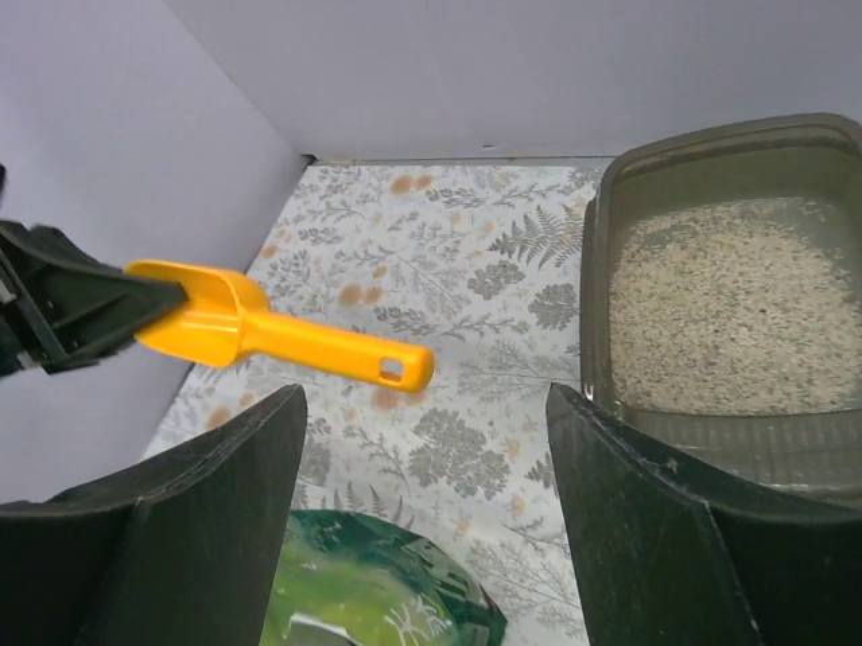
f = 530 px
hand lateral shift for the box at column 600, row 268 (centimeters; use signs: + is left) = -16
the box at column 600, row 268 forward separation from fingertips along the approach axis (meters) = 0.28
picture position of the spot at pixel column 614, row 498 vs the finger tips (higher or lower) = lower
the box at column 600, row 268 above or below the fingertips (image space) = above
